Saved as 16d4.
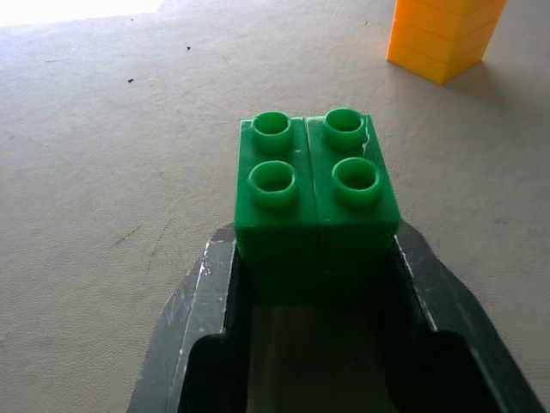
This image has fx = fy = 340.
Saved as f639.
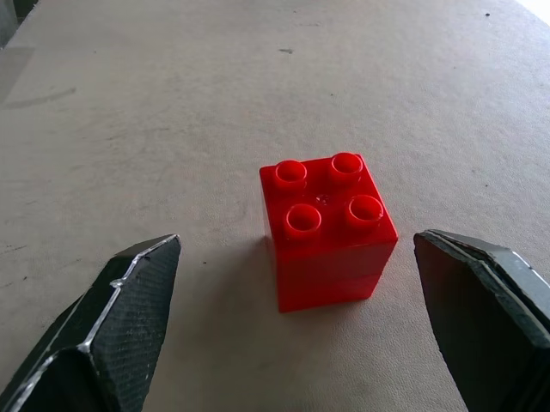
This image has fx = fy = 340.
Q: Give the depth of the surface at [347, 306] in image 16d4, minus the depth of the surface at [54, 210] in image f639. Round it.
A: -5cm
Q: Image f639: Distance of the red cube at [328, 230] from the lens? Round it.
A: about 9cm
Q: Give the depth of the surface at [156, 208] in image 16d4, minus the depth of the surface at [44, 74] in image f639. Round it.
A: -8cm
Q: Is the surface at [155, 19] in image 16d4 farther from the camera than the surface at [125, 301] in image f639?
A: yes
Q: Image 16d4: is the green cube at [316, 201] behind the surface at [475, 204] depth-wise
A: no
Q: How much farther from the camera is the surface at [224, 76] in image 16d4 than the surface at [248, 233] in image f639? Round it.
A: 5cm
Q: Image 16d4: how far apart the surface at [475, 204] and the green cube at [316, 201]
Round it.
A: about 7cm
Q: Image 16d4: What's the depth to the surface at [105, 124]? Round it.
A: about 15cm
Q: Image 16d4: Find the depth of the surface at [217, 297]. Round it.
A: about 6cm
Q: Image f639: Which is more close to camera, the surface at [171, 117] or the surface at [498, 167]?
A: the surface at [498, 167]
